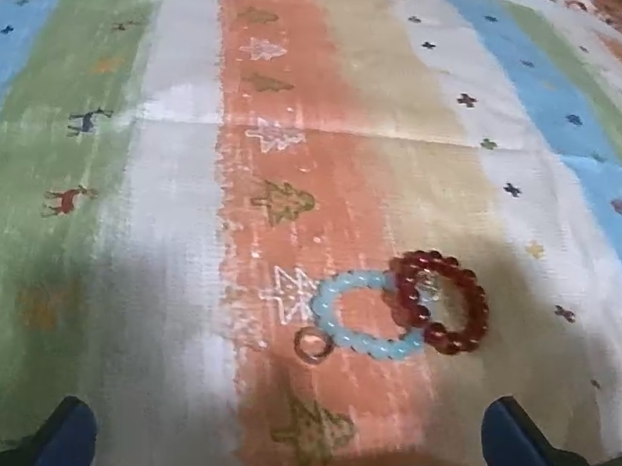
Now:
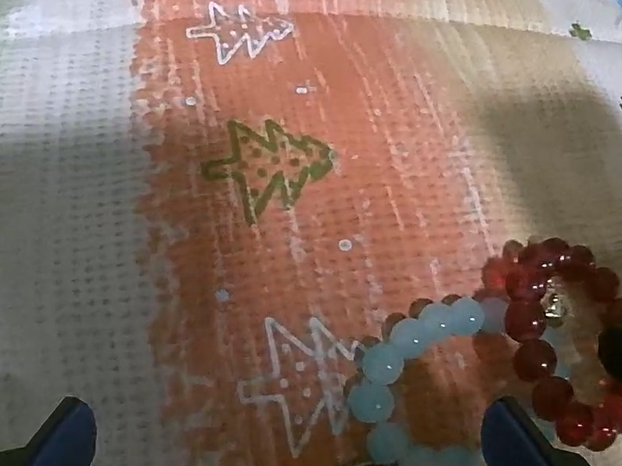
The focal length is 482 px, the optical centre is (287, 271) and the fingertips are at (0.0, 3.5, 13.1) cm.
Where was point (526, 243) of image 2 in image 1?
[415, 251]
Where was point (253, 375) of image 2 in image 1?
[266, 288]
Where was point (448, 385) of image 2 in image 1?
[363, 307]
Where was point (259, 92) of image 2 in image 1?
[281, 168]
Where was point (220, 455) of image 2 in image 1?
[247, 321]
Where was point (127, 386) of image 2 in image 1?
[205, 288]
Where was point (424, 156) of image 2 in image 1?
[363, 207]
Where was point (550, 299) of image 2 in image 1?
[426, 278]
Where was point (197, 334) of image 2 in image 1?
[242, 268]
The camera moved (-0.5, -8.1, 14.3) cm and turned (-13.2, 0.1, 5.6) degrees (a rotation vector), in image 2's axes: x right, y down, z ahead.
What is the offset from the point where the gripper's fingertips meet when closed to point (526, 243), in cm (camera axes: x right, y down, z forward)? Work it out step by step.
Same point in image 1: (415, 251)
Lens distortion: noticeable, but triangulation still works here
Without the rotation = (415, 251) rotated by (13.2, -0.1, -5.6) degrees = (411, 124)
Shift in y = 124 - 243 = -119 px
Pixels from centre = 124 - 271 = -147 px
Depth = (focal length × move down - pixels from centre × move ahead) / shift = (482 × (-8.1) - (-147) × 14.3) / (-119) = (-3904.2 - (-2102.1)) / (-119) = -1802.1 / (-119) = 15.1 cm
Right of the camera ≈ 8.2 cm
Down from the camera ≈ -0.9 cm
From the fingertips = (right, down, depth) - fingertips = (8.2, -0.9, 15.1) - (0.0, 3.5, 13.1) = (8.2, -4.4, 2.0) cm
Would closing now pinch that exact spot? no
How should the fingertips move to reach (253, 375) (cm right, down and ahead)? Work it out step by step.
Same point in image 1: (266, 288)
Lens distortion: small
Without the rotation = (266, 288) rotated by (13.2, -0.1, -5.6) degrees = (261, 178)
Shift in y = 178 - 375 = -197 px
Pixels from centre = 178 - 271 = -93 px
Depth = (focal length × move down - pixels from centre × move ahead) / shift = (482 × (-8.1) - (-93) × 14.3) / (-197) = (-3904.2 - (-1329.9)) / (-197) = -2574.3 / (-197) = 13.1 cm
Right of the camera = (x - centre x) × depth / focal length = (253 - 287) × 13.1 / 482 = -0.9 cm
Down from the camera = (y - centre y) × depth / focal length = (375 - 271) × 13.1 / 482 = 2.8 cm
From the fingertips = (right, down, depth) - fingertips = (-0.9, 2.8, 13.1) - (0.0, 3.5, 13.1) = (-0.9, -0.7, 0.0) cm
Would closing now pinch that exact spot? yes
